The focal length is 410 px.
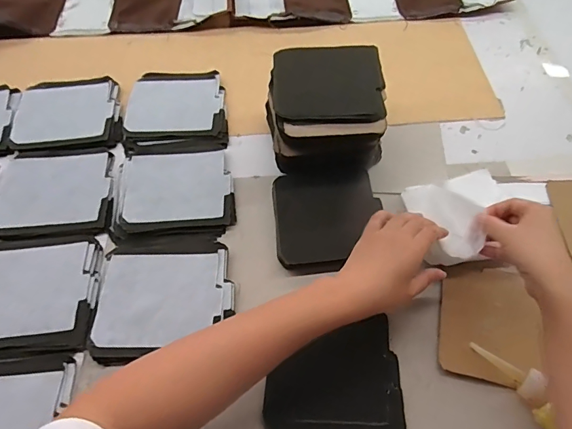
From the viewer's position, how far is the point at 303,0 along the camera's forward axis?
29.56 inches

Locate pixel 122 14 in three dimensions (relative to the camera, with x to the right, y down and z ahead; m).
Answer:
(-0.291, -0.360, 0.759)

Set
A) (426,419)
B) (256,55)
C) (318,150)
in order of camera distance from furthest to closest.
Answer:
1. (256,55)
2. (318,150)
3. (426,419)

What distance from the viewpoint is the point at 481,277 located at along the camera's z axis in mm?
486

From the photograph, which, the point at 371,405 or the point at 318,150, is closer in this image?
the point at 371,405

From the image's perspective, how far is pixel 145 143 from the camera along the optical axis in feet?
1.973

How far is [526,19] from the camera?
2.383 feet

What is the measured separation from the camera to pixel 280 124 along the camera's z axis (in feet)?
1.643

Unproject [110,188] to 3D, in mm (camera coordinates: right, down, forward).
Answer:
(-229, -34, 564)

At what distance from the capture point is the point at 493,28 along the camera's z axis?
71.9 centimetres

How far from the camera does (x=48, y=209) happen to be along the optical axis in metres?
0.545

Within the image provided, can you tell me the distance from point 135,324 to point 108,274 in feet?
0.253

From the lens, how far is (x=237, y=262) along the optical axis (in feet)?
1.667

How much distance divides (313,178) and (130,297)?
0.256m

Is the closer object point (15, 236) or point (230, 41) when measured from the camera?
point (15, 236)

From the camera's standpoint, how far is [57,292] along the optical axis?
0.488 metres

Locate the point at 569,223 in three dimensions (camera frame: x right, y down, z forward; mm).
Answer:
(366, 12, 509)

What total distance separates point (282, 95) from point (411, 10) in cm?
39.5

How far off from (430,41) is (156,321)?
0.625 m

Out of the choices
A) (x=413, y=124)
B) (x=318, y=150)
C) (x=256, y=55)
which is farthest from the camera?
(x=256, y=55)

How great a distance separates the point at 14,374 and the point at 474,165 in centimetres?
60.3

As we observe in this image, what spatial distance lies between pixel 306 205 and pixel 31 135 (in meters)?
0.397

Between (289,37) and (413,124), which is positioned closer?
(413,124)
